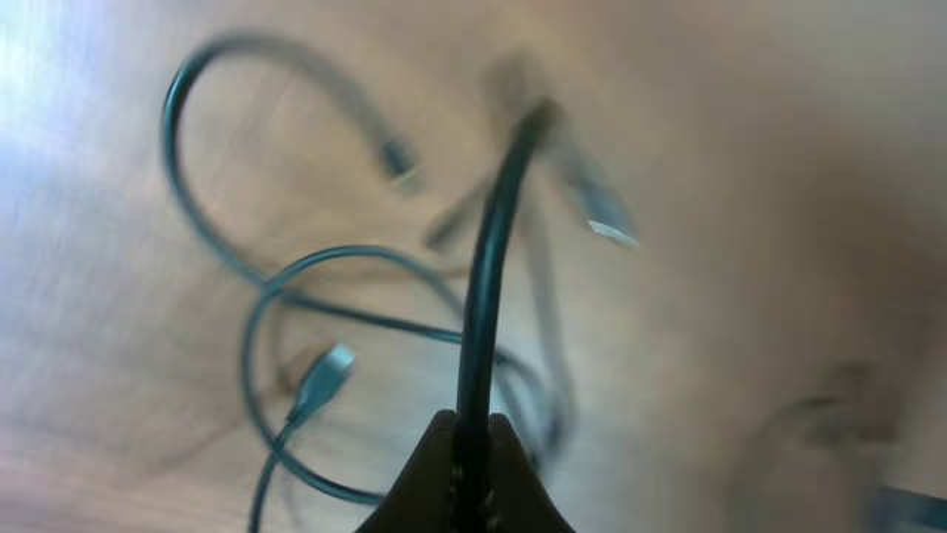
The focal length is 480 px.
The length of the small plug near (327, 372) is about 5.7 cm.
Edge to edge, the small plug near (327, 372) spans 2.4 cm.
